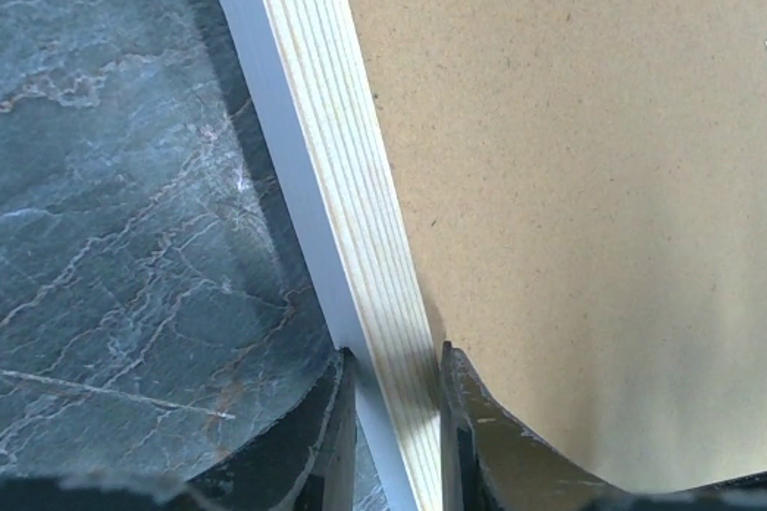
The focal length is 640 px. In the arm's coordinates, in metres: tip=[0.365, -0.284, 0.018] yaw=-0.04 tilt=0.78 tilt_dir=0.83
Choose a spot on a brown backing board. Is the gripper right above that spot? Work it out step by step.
Brown backing board: pixel (670, 188)
Where the gripper would land: (378, 347)
Offset right in the image ~ 0.099 m
Offset up in the image ~ 0.031 m
Image right, in the arm's axes = (cos(yaw), sin(yaw)) = (cos(-0.04), sin(-0.04)) = (0.999, -0.040)
Image up, in the arm's axes = (-sin(yaw), cos(yaw)) = (0.040, 0.999)
Move = offset right * image right + offset up * image up = 0.099 * (0.999, -0.040) + 0.031 * (0.040, 0.999) = (0.100, 0.027) m
Target = tip + move = (0.365, -0.284) + (0.100, 0.027) = (0.465, -0.257) m
Distance to move = sqrt(0.100**2 + 0.027**2) = 0.104 m
Lined up (within 0.02 m)? 0.104 >= 0.02, so no
